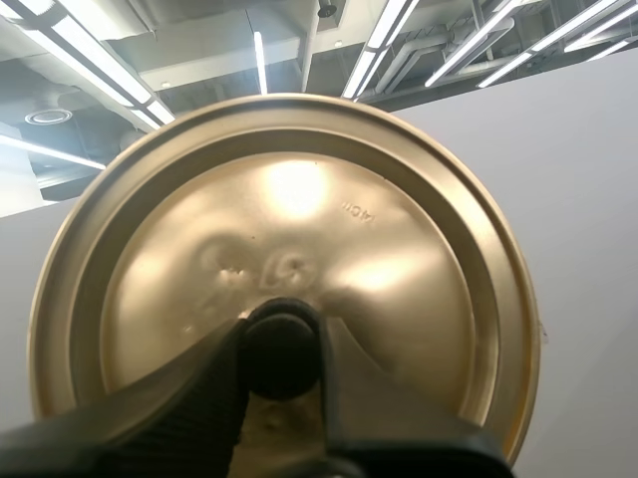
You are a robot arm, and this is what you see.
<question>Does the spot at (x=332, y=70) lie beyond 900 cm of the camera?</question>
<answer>No</answer>
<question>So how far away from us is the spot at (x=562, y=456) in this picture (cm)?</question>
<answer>52.6 cm from the camera.</answer>
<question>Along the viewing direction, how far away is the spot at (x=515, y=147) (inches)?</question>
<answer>I'd estimate 19.5 in.</answer>
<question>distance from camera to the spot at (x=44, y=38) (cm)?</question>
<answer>Roughly 181.7 cm.</answer>
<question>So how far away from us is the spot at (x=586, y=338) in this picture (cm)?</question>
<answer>52.0 cm.</answer>
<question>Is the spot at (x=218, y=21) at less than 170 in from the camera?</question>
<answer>Yes</answer>
